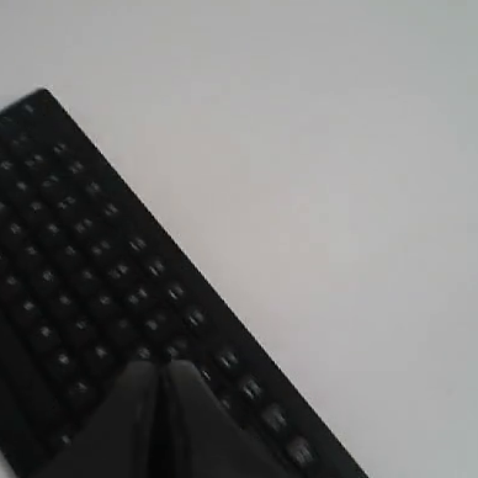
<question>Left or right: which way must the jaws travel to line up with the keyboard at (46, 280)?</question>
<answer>left</answer>
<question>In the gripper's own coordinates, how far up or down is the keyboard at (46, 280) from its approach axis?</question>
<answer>down by 56 mm</answer>
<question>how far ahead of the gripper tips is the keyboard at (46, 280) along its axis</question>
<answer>roughly 227 mm</answer>
